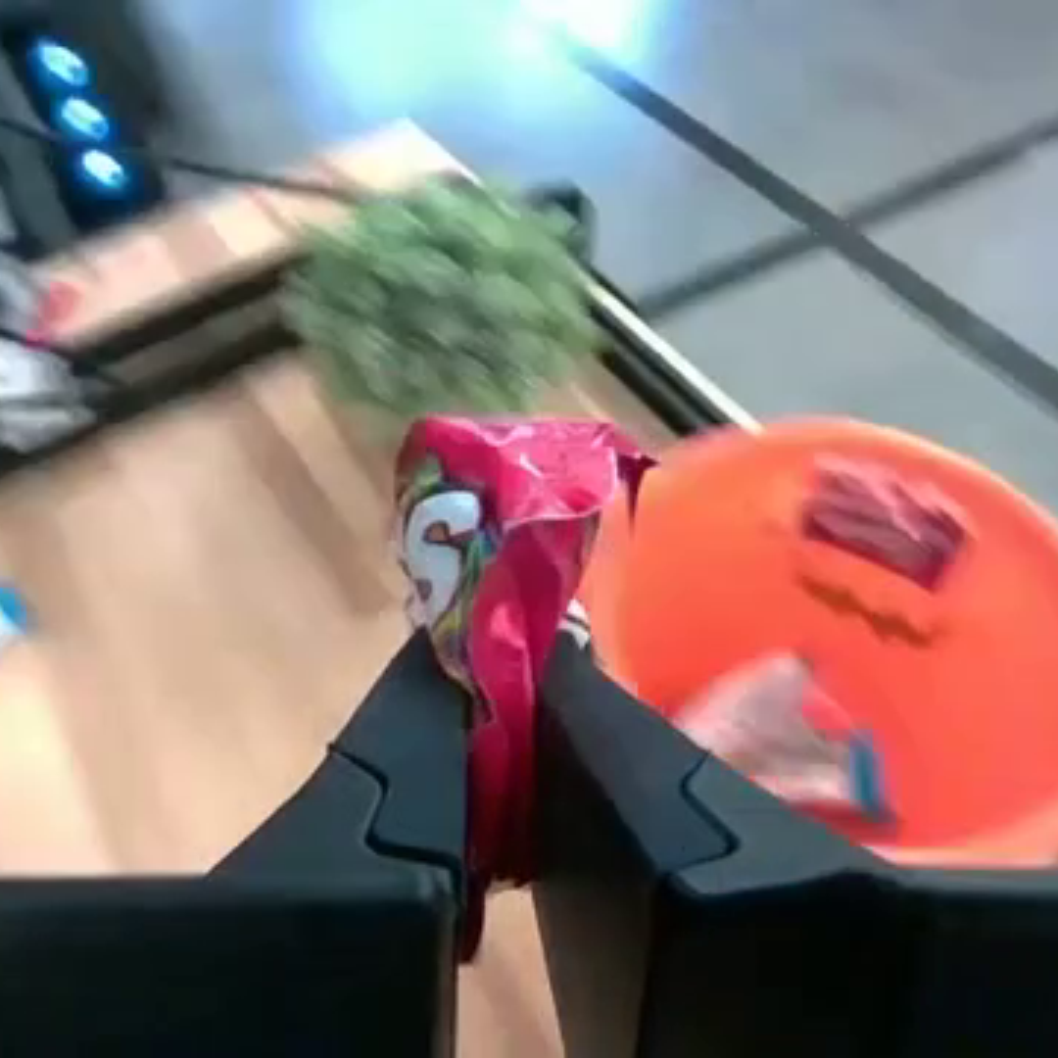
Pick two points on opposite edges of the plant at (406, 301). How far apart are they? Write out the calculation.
True size ≈ 14.9 cm
Edges: (286, 309), (582, 291)
Apparent size = √((582 − 286)² + (309 − 291)²) = 297 px
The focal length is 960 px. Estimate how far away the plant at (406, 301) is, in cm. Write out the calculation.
Depth = focal length × true size / apparent size = 960 × 14.9 / 297 = 48.2 cm
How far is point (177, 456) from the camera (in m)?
0.565
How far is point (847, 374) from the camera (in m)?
1.686
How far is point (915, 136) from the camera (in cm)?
210.4
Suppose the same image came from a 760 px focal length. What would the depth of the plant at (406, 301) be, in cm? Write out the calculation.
Depth = focal length × true size / apparent size = 760 × 14.9 / 297 = 38.1 cm
